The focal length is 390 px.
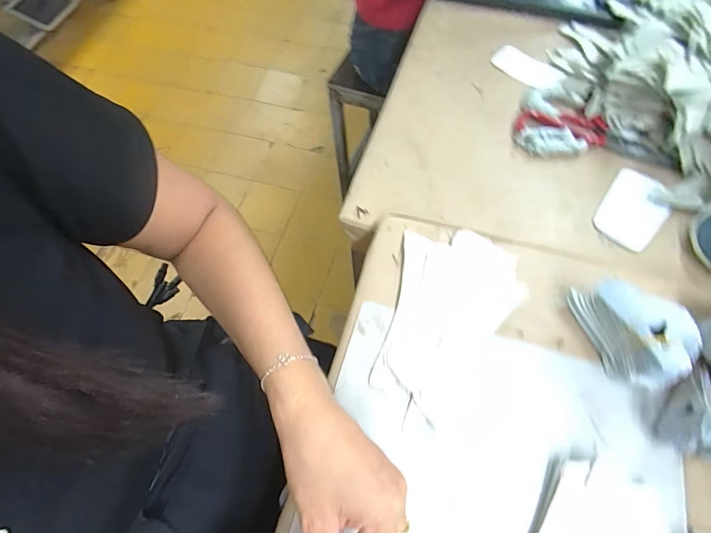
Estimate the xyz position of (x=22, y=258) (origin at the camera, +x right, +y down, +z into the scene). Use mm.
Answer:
(-147, -3, 170)

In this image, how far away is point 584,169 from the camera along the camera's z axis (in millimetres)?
504

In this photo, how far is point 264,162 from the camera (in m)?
1.500

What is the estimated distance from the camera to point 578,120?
1.750 feet

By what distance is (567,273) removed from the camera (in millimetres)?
413

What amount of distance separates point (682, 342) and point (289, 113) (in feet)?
5.146

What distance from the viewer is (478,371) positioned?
36.8 centimetres

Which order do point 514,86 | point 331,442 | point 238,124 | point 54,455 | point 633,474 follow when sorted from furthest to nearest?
point 238,124
point 514,86
point 633,474
point 331,442
point 54,455

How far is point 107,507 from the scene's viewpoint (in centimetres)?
23.9

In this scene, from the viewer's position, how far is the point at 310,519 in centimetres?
22.3

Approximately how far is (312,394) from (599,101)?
549 millimetres

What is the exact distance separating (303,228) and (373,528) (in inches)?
46.30

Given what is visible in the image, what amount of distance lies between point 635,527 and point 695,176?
1.361 feet

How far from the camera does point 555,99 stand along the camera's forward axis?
1.777 feet

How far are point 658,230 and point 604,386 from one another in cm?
22.4

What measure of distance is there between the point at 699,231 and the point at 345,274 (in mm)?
913

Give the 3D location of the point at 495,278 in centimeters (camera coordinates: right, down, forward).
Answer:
(14.3, 1.3, 39.2)

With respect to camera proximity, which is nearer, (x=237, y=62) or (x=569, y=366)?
(x=569, y=366)

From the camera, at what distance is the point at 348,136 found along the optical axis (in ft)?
3.446

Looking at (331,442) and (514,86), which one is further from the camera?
(514,86)

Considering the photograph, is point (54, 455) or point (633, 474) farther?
point (633, 474)

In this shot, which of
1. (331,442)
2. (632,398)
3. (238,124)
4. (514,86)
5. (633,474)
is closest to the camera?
(331,442)

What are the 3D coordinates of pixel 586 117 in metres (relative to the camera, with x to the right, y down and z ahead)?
(0.320, -0.207, 0.536)
